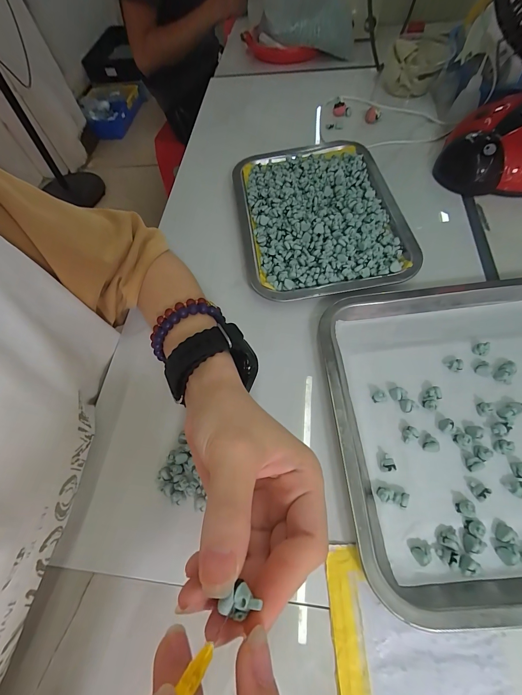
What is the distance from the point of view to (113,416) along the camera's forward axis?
0.979 feet

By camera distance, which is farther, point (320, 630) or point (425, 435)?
point (425, 435)

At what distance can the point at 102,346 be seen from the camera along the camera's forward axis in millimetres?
302

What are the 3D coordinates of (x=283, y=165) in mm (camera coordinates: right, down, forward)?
(32, -259, 435)

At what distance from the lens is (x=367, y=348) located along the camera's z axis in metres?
0.307

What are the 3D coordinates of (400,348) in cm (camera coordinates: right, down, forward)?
(14.0, 0.1, 30.6)

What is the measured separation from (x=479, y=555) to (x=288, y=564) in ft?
0.626

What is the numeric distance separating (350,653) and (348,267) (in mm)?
324

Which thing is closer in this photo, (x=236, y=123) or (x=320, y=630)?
(x=320, y=630)

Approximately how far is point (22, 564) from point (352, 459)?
0.743 ft

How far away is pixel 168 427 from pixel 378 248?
294mm

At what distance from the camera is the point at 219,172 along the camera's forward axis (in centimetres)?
102.0

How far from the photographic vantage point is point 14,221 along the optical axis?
0.197 m

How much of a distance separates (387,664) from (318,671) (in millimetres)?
46

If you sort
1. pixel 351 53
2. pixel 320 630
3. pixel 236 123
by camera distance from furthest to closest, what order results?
pixel 236 123, pixel 351 53, pixel 320 630

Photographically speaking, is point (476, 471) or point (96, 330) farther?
point (96, 330)

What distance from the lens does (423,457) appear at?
257 millimetres

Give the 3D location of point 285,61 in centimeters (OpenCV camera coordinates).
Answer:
(5.3, -61.5, 65.6)

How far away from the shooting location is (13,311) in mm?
195

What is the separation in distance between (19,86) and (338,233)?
222.3 cm

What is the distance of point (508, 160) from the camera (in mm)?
390

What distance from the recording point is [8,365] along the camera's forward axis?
18.6 cm

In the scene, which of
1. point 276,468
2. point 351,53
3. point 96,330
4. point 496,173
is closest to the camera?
point 276,468
